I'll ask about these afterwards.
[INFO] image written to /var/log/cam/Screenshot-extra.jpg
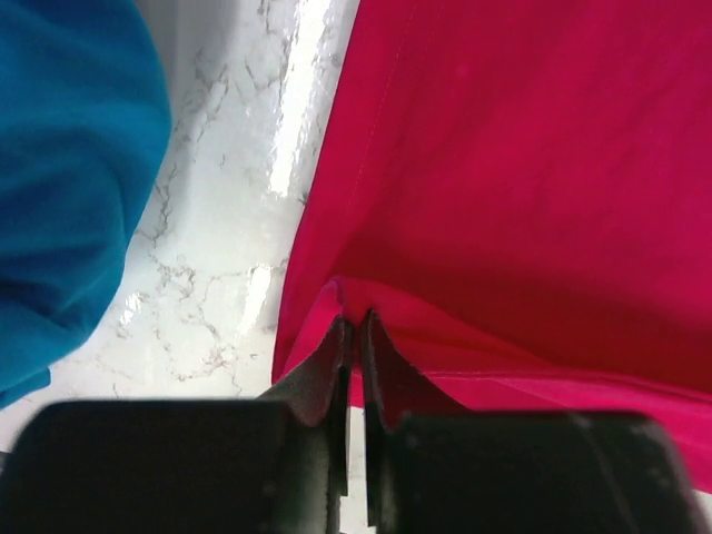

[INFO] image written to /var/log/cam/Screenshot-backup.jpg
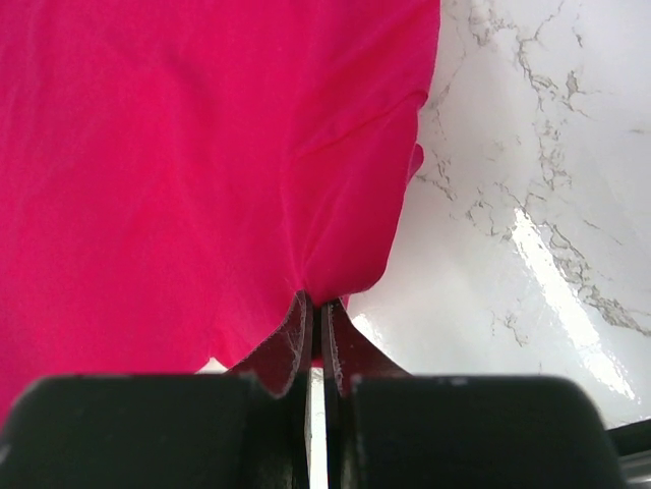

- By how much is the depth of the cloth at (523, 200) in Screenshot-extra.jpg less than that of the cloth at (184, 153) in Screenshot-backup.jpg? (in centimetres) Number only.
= 13.0
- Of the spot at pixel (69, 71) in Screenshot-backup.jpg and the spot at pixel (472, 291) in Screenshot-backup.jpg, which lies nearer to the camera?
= spot at pixel (472, 291) in Screenshot-backup.jpg
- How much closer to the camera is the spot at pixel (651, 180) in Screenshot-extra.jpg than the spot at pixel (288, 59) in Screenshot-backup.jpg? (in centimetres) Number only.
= 9.2
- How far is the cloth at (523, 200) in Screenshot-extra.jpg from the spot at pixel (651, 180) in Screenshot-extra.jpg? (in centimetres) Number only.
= 4.0
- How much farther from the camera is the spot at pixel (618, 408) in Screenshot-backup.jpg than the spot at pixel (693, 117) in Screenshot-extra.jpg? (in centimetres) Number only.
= 8.1
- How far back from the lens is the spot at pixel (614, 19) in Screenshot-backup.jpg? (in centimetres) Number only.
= 19.5
